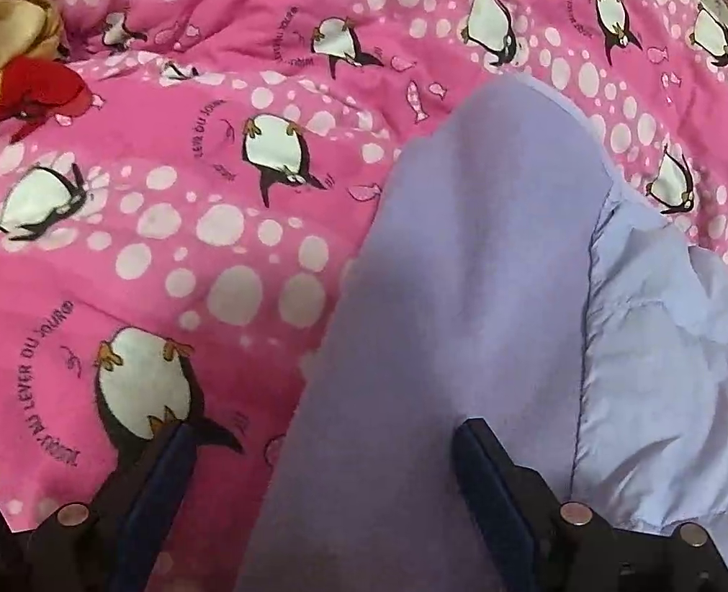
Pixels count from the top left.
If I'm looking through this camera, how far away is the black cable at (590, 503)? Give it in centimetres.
Not in view

